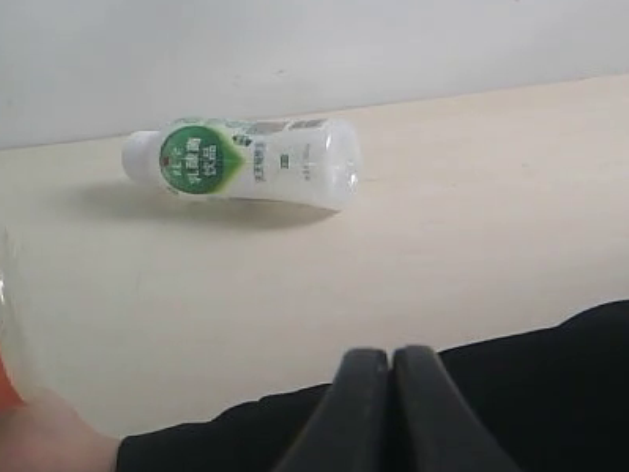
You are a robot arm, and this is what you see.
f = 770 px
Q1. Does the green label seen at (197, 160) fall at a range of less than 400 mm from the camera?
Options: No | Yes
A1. No

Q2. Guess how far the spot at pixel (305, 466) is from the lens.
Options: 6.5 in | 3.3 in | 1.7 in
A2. 3.3 in

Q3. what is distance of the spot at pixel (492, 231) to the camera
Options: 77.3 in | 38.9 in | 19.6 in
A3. 19.6 in

